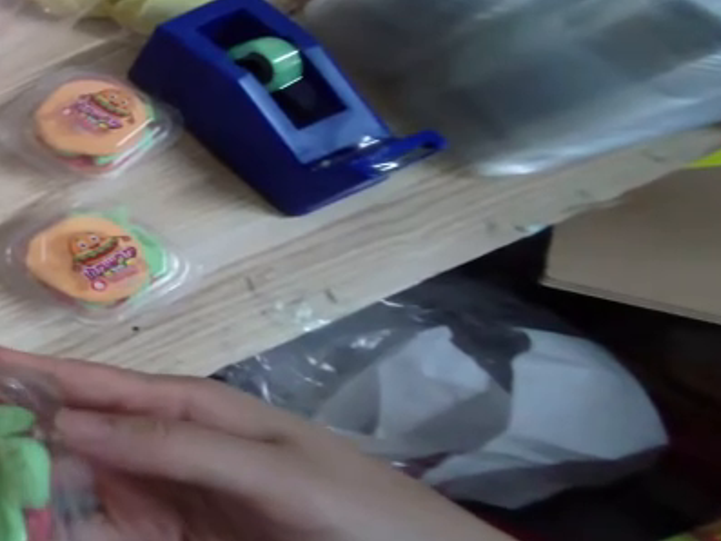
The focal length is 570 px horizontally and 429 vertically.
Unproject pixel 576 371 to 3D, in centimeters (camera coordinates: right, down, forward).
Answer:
(19.5, 13.7, 100.1)

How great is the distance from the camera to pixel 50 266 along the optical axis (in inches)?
11.37

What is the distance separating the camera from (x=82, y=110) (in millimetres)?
304

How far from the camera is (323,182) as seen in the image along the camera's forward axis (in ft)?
1.192

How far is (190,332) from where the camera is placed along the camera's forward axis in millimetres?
355

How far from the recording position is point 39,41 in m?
0.345

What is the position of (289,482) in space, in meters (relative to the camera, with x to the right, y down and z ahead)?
(-0.013, 0.066, 0.175)

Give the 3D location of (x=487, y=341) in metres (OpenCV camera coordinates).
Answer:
(0.131, 0.107, 1.010)

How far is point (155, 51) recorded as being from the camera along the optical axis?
336 mm

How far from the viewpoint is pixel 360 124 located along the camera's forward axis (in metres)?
0.372

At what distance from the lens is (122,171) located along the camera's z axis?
34.0 centimetres

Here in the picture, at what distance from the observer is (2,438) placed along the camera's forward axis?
0.167 m
